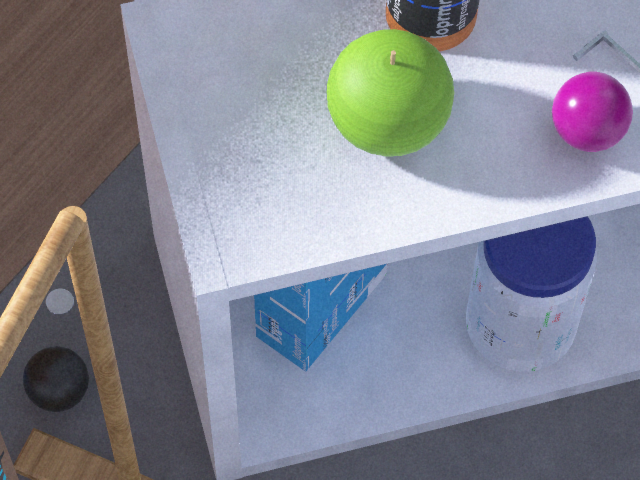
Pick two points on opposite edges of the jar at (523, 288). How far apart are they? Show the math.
Physical size ≈ 7.1 cm
Edges: (472, 279), (585, 299)
Apparent size = √((585 − 472)² + (299 − 279)²) = 115 px
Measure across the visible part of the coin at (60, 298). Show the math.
Physical size ≈ 1.8 cm
Edges: (60, 288), (60, 314)
Apparent size = 314 − 288 = 26 px
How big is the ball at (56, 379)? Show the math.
Physical size ≈ 4.2 cm
Edges: (56, 346), (56, 411)
Apparent size = 411 − 346 = 65 px
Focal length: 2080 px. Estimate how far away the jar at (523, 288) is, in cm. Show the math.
Depth = focal length × physical size ÷ apparent size = 2080 × 7.1 ÷ 115 = 128.4 cm
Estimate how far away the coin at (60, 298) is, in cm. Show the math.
Depth = focal length × physical size ÷ apparent size = 2080 × 1.8 ÷ 26 = 144.0 cm
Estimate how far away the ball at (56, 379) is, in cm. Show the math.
Depth = focal length × physical size ÷ apparent size = 2080 × 4.2 ÷ 65 = 134.4 cm
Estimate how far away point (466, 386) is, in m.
1.36
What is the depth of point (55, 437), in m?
1.35
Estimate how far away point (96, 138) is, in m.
2.00
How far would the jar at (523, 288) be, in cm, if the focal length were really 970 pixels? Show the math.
Depth = focal length × physical size ÷ apparent size = 970 × 7.1 ÷ 115 = 59.9 cm
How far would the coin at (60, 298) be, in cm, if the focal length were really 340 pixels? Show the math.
Depth = focal length × physical size ÷ apparent size = 340 × 1.8 ÷ 26 = 23.5 cm
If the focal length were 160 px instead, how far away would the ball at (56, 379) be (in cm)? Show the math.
Depth = focal length × physical size ÷ apparent size = 160 × 4.2 ÷ 65 = 10.3 cm
